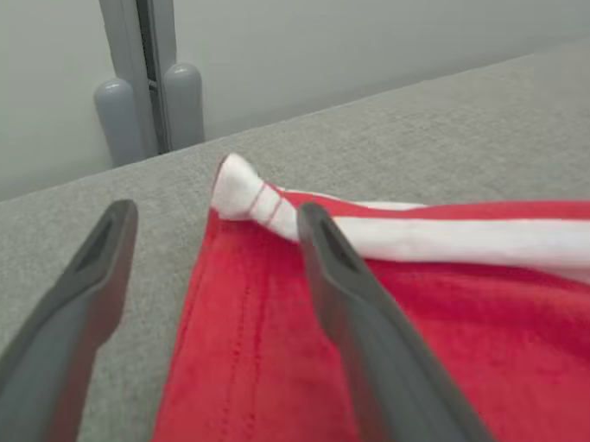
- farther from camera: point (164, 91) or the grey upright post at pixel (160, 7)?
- point (164, 91)
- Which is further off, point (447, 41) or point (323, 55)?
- point (447, 41)
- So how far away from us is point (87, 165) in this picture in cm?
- 43 centimeters
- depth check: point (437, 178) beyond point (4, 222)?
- yep
